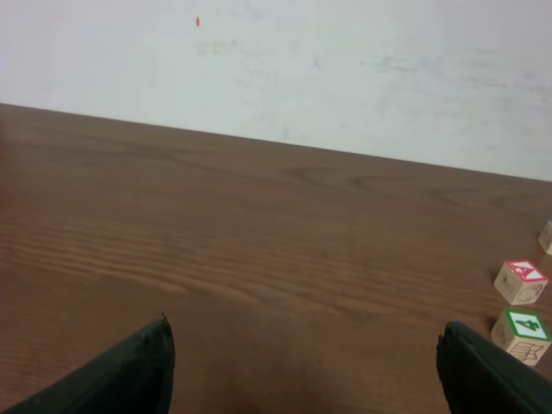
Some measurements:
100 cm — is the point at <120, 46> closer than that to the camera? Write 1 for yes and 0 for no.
1

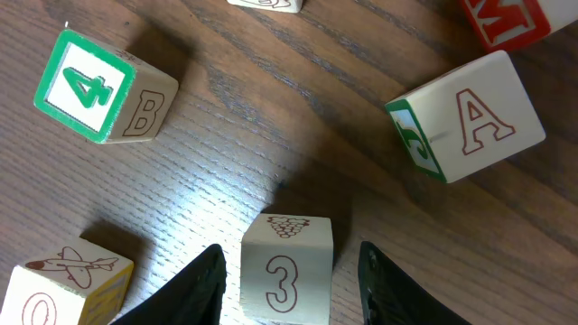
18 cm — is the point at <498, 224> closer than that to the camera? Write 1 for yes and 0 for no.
1

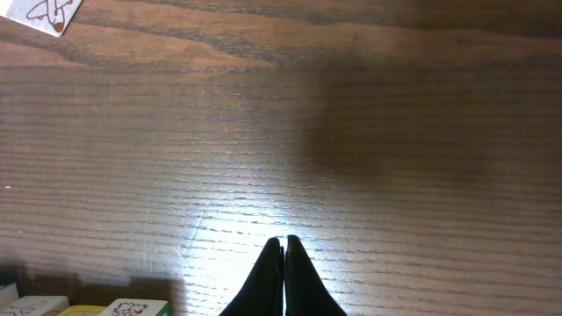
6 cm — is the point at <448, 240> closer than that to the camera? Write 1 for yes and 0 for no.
0

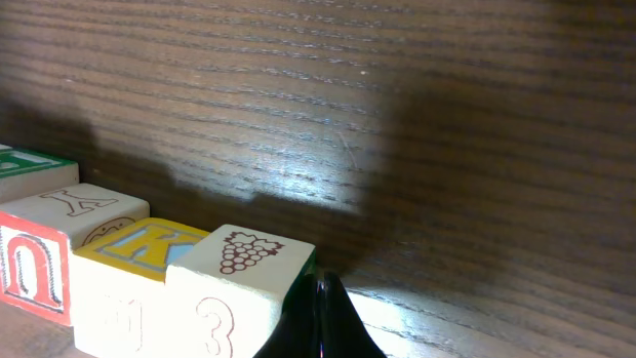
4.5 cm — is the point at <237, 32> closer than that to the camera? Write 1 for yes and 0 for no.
0

